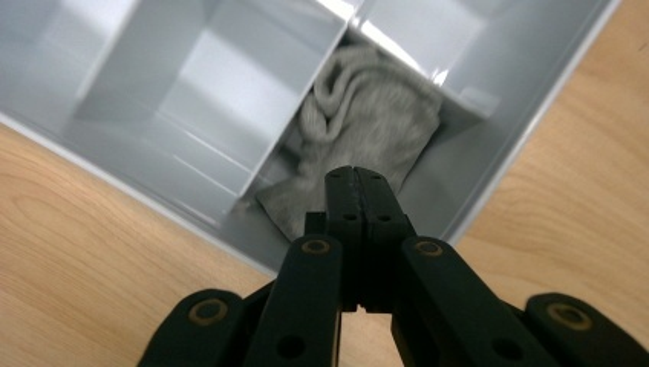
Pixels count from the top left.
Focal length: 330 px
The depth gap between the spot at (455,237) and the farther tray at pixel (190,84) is 6.6 centimeters.
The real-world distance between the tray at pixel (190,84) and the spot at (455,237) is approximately 14.0 centimeters.
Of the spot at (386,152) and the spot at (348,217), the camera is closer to the spot at (348,217).
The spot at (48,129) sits 9.4 centimeters from the camera.
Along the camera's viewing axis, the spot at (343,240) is 7.7 centimeters out.
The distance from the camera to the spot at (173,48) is 14.5 centimeters.
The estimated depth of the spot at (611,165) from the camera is 18.2 centimeters.
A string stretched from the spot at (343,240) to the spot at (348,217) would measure 0.6 centimeters.
